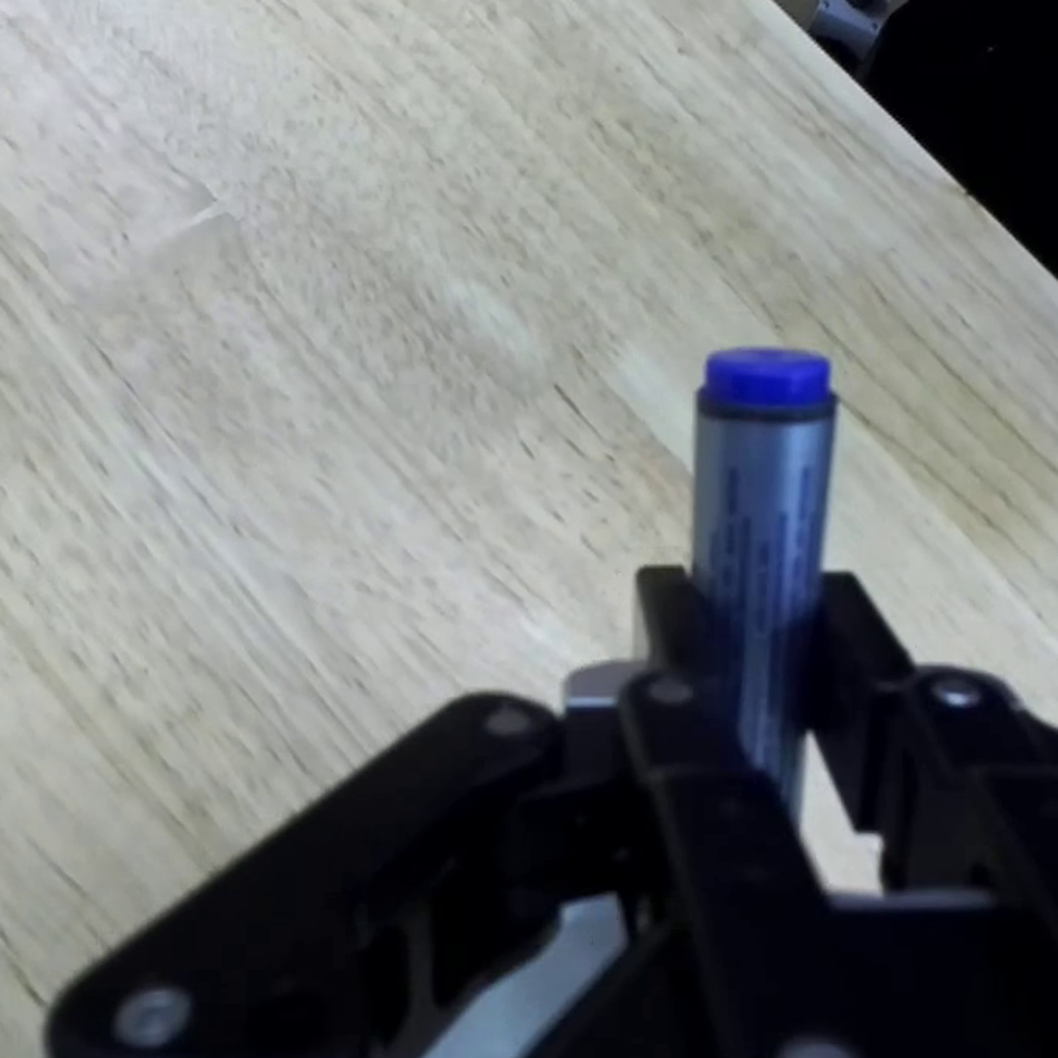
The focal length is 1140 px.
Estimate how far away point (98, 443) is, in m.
0.289
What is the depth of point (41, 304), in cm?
29.9
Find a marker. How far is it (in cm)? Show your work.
Position in the image: (767, 405)
Endpoints: (692, 573), (820, 583)
Apparent size = sqrt((820 - 692)^2 + (583 - 573)^2) = 128 px
True size: about 1.7 cm
Depth = focal length * true size / apparent size = 1140 * 1.7 / 128 = 15.1 cm
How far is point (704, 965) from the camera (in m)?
0.078
